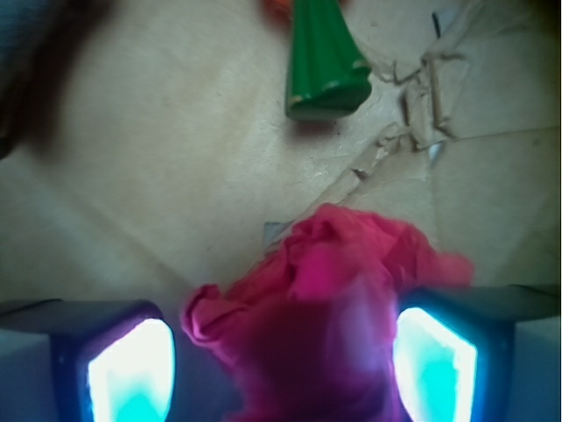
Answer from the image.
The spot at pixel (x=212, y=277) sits 4 in from the camera.
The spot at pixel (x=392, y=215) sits 3 in from the camera.
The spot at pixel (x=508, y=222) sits 3 in from the camera.
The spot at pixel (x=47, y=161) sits 4 in from the camera.
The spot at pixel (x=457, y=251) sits 3 in from the camera.
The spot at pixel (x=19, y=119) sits 3 in from the camera.
